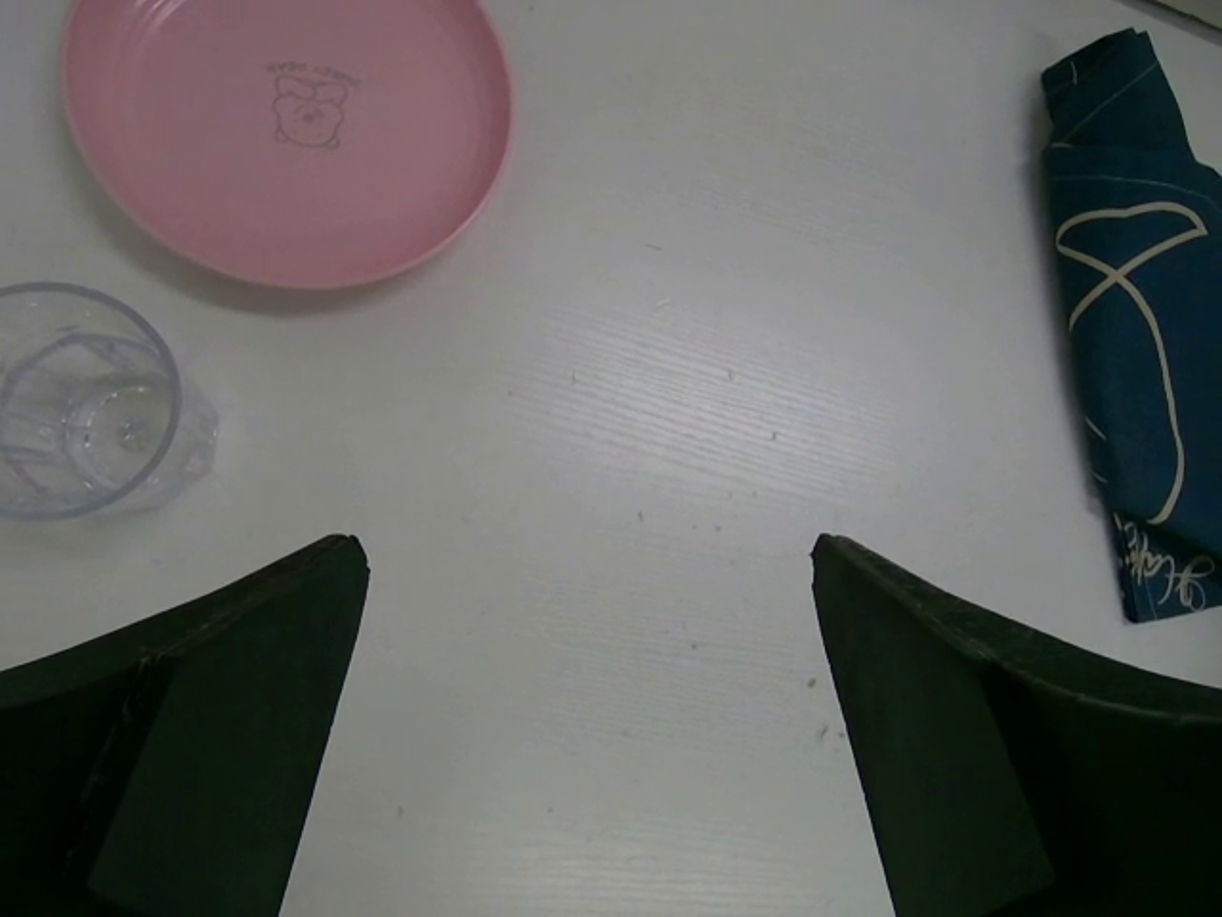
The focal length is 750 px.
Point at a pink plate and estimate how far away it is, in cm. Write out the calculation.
Position in the image: (287, 136)
Edge pixels: (79, 144), (508, 144)
Span in the image = 508 - 79 = 429 px
Actual span ≈ 19.4 cm
Depth = focal length · actual span / span in the image = 750 · 19.4 / 429 = 33.9 cm
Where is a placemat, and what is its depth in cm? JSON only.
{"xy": [1138, 381], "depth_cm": 45.5}
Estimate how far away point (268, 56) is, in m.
0.369
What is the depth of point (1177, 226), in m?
0.443
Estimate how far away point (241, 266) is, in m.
0.352
